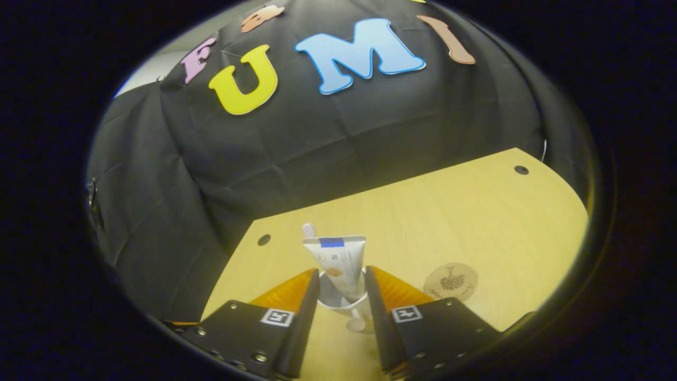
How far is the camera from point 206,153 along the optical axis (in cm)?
65.4

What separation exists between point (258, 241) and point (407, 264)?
519 mm

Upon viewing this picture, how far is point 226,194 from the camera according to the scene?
0.795 m

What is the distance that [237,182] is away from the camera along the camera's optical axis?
728 mm

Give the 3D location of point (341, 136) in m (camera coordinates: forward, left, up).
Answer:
(0.518, -0.025, 0.258)

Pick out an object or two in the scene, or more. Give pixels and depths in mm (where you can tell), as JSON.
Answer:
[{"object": "toothpaste", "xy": [339, 267]}, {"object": "desk", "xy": [476, 222], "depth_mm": 262}, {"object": "cup", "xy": [338, 304]}, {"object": "coaster", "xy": [450, 281], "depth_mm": 198}, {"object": "toothbrush", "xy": [308, 230]}]

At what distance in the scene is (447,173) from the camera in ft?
1.477

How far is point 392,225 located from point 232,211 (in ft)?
2.764

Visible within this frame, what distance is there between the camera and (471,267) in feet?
0.641

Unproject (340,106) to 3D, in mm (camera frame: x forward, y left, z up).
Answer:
(459, -21, 357)

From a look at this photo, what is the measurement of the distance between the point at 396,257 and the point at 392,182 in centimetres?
34.4

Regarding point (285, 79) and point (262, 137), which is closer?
point (285, 79)

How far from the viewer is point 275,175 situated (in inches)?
26.05

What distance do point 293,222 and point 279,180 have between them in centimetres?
20.8

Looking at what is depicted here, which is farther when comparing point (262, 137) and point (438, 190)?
point (262, 137)

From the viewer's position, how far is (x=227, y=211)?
87.4cm

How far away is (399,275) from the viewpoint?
0.261 metres

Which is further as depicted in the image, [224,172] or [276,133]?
[224,172]
